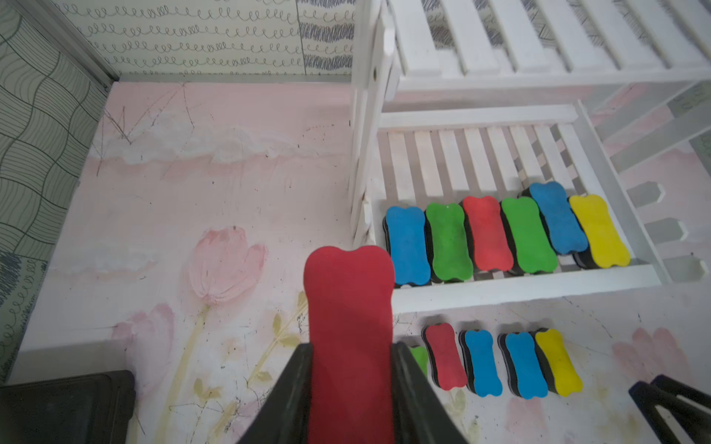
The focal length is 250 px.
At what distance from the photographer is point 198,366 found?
0.32 m

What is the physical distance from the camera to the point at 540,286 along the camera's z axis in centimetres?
23.2

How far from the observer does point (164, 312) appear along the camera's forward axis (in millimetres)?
342

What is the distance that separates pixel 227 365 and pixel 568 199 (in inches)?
17.28

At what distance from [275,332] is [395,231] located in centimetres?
22.3

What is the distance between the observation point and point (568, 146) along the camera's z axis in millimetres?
304

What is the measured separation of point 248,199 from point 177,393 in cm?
25.5

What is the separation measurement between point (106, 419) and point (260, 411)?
1.134 ft

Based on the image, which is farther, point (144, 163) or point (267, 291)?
point (144, 163)

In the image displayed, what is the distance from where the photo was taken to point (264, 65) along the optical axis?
1.633 feet

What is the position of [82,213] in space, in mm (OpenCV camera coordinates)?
(-412, -4, 382)

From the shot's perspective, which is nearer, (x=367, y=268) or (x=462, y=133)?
(x=367, y=268)

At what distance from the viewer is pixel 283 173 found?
422mm

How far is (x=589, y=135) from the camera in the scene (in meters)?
0.30

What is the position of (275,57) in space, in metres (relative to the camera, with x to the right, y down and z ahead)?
(-0.145, -0.290, 0.484)

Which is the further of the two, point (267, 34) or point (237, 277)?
point (267, 34)

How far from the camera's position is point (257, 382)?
12.56 inches

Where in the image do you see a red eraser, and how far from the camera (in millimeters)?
(347, 292), 95 millimeters
